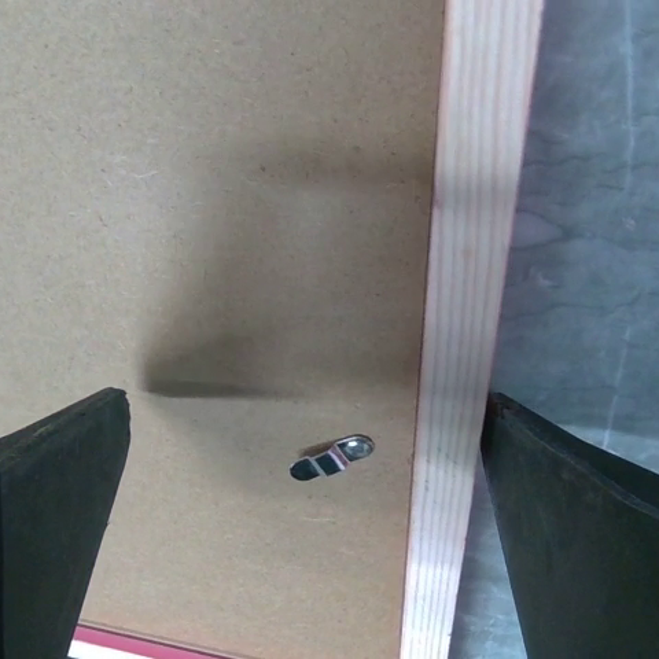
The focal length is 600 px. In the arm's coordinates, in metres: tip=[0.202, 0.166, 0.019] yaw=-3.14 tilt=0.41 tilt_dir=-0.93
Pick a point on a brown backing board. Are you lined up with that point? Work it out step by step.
Brown backing board: pixel (76, 198)
Going straight down, the gripper lands at: (306, 389)
Error right in the picture ≈ -0.054 m
Error up in the picture ≈ 0.047 m
Picture right, in the arm's axes = (cos(yaw), sin(yaw)) = (cos(-3.14), sin(-3.14)) = (-1.000, -0.002)
Picture up, in the arm's axes = (-sin(yaw), cos(yaw)) = (0.002, -1.000)
Move = error right × picture right + error up × picture up = -0.054 × (-1.000, -0.002) + 0.047 × (0.002, -1.000) = (0.054, -0.047) m
Target = tip + move = (0.202, 0.166) + (0.054, -0.047) = (0.256, 0.119) m
Distance to move = √(0.054² + (-0.047)²) = 0.072 m
Lined up (within 0.02 m)? 0.072 ≥ 0.02, so no
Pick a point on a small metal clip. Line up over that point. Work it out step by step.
Small metal clip: pixel (327, 459)
Going straight down, the gripper lands at: (306, 389)
Error right in the picture ≈ 0.006 m
Error up in the picture ≈ -0.023 m
Picture right, in the arm's axes = (cos(yaw), sin(yaw)) = (cos(-3.14), sin(-3.14)) = (-1.000, -0.002)
Picture up, in the arm's axes = (-sin(yaw), cos(yaw)) = (0.002, -1.000)
Move = error right × picture right + error up × picture up = 0.006 × (-1.000, -0.002) + (-0.023) × (0.002, -1.000) = (-0.006, 0.023) m
Target = tip + move = (0.202, 0.166) + (-0.006, 0.023) = (0.196, 0.189) m
Distance to move = √((-0.006)² + 0.023²) = 0.024 m
Lined up before moving (within 0.02 m)? 0.024 ≥ 0.02, so no
